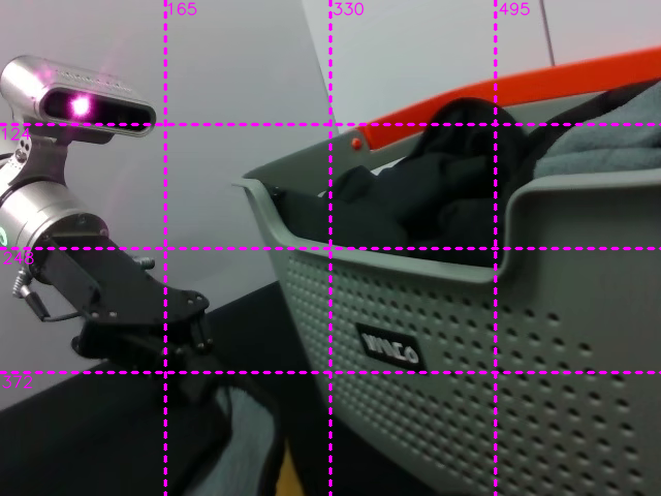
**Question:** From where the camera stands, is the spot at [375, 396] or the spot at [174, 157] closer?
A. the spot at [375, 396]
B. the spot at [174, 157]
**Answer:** A. the spot at [375, 396]

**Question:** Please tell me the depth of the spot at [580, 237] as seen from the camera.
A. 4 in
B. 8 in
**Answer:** B. 8 in

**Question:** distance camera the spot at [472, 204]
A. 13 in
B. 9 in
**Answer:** A. 13 in

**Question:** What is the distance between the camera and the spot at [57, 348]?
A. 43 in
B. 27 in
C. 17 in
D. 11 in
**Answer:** B. 27 in

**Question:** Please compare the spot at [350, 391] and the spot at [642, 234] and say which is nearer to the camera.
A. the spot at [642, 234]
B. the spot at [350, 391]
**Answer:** A. the spot at [642, 234]

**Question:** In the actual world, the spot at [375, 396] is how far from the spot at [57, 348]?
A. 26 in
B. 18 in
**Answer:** B. 18 in

